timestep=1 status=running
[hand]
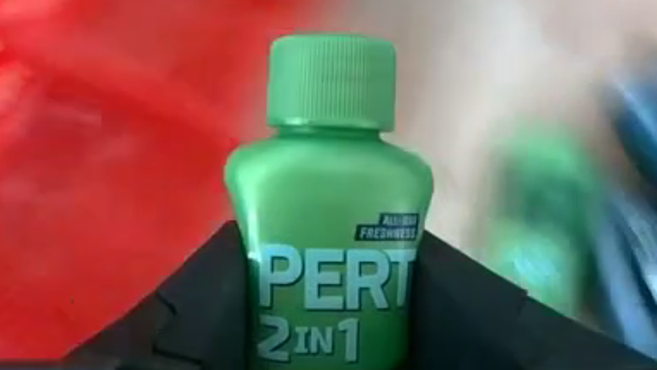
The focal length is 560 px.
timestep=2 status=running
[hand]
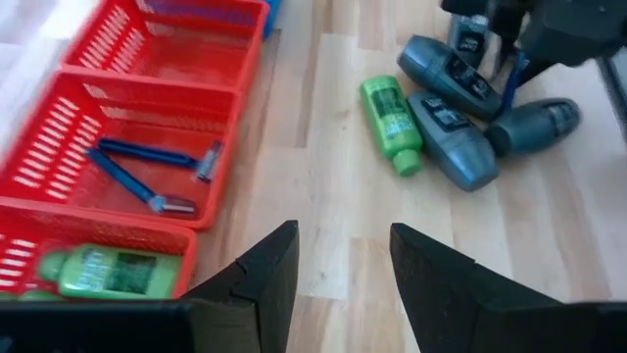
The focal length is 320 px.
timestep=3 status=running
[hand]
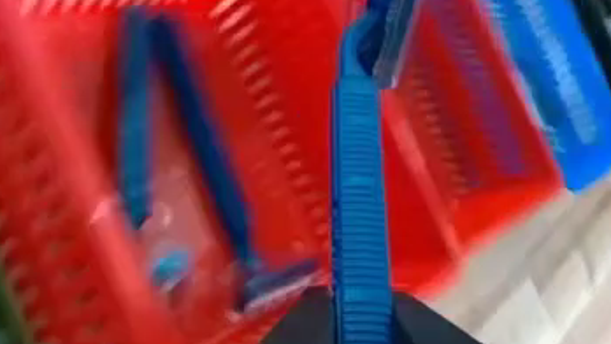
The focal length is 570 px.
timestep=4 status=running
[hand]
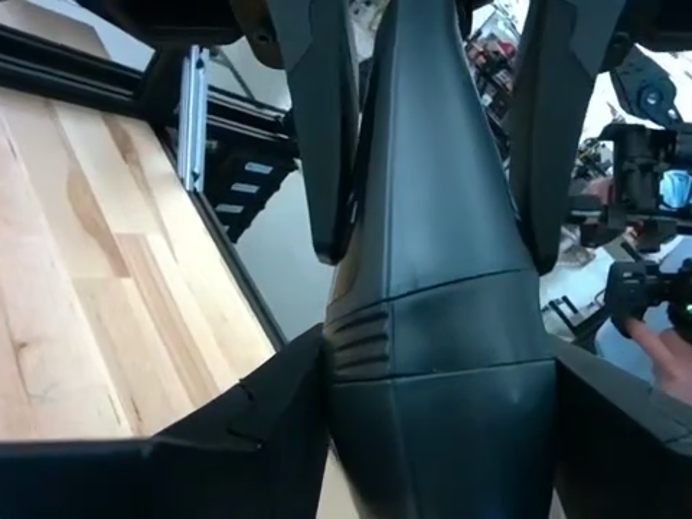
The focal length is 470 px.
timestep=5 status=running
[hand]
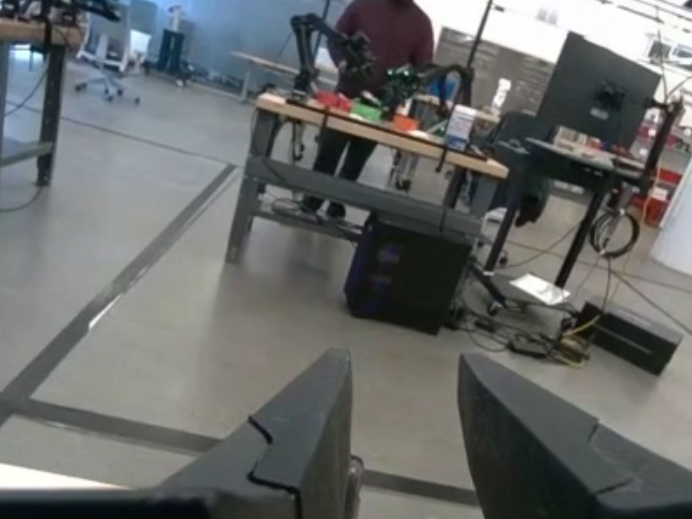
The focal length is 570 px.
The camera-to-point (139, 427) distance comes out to 55.9 inches.
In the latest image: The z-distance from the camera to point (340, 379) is 3.5 inches.
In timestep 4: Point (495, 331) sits 2.9 inches from the camera.
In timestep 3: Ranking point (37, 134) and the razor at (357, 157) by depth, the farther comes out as point (37, 134).
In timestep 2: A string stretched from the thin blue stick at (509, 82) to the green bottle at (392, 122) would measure 5.2 inches.
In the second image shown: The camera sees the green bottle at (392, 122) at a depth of 11.0 inches.
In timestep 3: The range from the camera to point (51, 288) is 5.4 inches.
